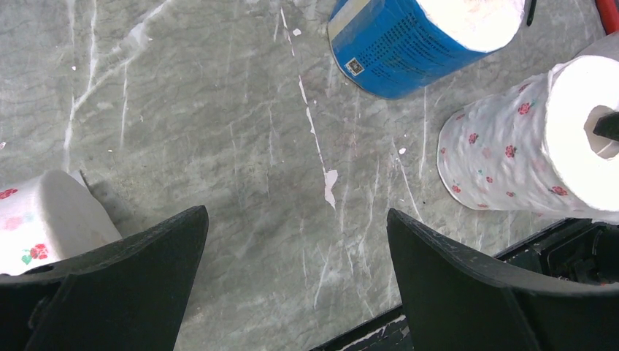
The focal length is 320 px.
Question: Depth reading at point 160,278?
Answer: 10.3 cm

Question: Roughly how far is point 160,278 from point 558,66 in the actual scene?
Answer: 27.7 cm

Question: Depth estimate for point 574,213, please.
Answer: 23.0 cm

Question: Camera distance of point 190,110?
Answer: 23.0 cm

Question: How far is point 90,85 from me, looking through this camera?
Answer: 20.7 cm

